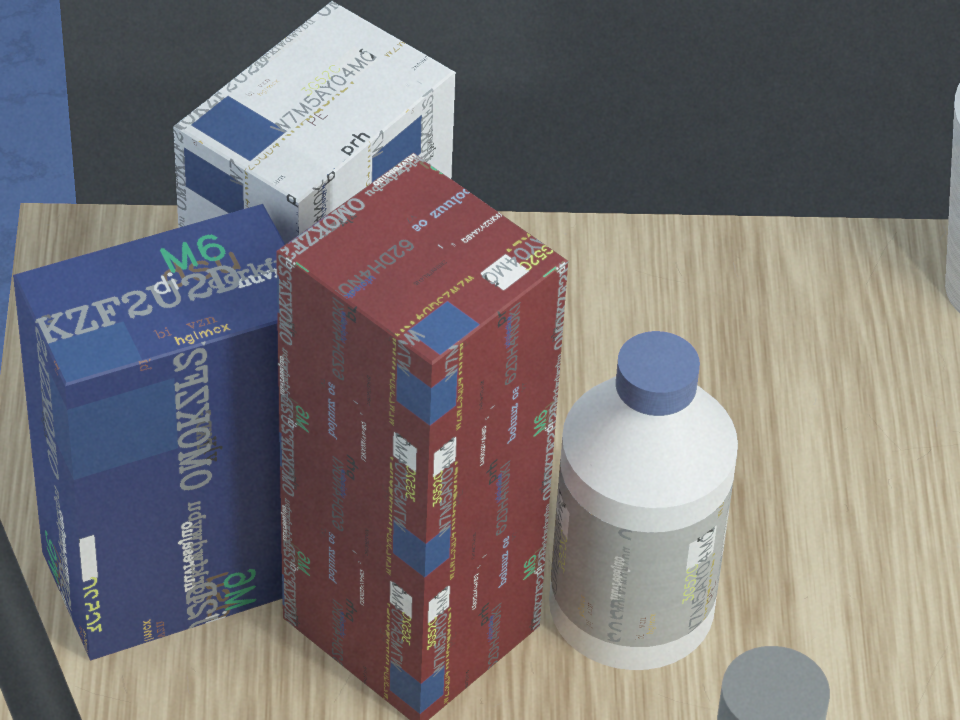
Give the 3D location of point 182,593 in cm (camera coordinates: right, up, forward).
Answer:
(-11.5, -9.0, 127.7)

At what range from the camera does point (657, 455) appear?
1210 mm

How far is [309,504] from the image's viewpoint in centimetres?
123.0

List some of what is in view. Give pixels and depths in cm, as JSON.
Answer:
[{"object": "bottle", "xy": [642, 509], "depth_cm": 121.6}]

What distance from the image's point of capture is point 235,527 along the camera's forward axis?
1.261 m

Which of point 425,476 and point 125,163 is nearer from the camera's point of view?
point 425,476

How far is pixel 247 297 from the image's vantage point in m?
1.192

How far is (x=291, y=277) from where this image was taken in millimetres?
1146

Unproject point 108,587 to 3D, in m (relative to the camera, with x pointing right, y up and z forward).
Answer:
(-0.141, -0.086, 1.255)

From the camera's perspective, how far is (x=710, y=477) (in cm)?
122.0

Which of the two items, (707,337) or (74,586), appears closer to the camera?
(74,586)

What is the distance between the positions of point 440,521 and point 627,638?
0.418ft

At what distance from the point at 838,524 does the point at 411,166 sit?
276mm

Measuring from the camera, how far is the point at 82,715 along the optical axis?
4.157 feet

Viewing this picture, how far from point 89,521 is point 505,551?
15.5 centimetres

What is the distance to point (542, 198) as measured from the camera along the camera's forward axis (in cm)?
182.2

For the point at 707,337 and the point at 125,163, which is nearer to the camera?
the point at 707,337

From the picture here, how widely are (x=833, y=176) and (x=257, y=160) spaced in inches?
25.45
